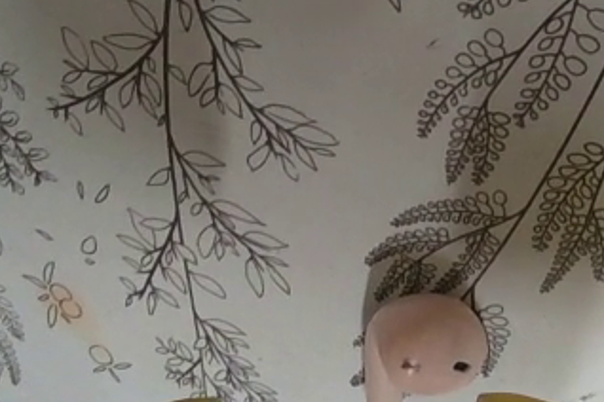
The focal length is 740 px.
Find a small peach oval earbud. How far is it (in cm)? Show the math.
Pixel: (426, 342)
Endpoints: (391, 300), (437, 393)
Apparent span = √((437 − 391)² + (393 − 300)²) = 104 px
Physical span ≈ 1.5 cm
Distance = focal length × physical span / apparent span = 740 × 1.5 / 104 = 10.7 cm
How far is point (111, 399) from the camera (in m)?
0.16
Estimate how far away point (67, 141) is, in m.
0.12
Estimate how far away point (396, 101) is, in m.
0.10
